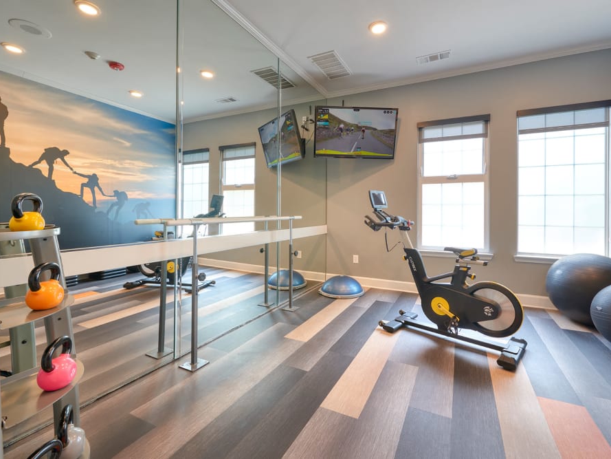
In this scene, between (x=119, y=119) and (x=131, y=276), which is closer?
(x=119, y=119)

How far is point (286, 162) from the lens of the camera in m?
3.62

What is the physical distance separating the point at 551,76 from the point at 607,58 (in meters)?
0.49

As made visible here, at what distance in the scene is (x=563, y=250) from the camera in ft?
10.6

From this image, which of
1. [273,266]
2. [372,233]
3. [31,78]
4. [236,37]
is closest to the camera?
[31,78]

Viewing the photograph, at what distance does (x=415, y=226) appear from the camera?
12.9 ft

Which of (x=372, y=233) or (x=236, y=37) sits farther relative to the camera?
(x=372, y=233)

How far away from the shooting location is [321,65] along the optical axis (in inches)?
142

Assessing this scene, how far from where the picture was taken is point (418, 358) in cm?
217

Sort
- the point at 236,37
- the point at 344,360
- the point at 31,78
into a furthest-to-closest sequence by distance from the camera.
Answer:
the point at 236,37, the point at 344,360, the point at 31,78

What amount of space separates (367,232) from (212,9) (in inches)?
121

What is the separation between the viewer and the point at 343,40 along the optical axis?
3.09 meters

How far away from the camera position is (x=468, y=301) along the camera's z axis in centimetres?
233

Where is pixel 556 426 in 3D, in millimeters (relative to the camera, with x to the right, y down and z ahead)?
(1293, 1009, 1430)

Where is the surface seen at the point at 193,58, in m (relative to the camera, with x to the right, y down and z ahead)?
(-0.86, -1.32, 2.29)

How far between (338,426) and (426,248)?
2966 mm

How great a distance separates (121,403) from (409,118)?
416cm

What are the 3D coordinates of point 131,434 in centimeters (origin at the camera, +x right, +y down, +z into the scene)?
(-84, 99, 146)

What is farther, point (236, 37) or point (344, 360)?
point (236, 37)

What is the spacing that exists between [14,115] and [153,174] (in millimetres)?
719

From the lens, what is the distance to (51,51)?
4.97 feet

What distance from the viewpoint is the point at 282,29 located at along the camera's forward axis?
9.63ft

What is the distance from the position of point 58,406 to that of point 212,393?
0.77 metres
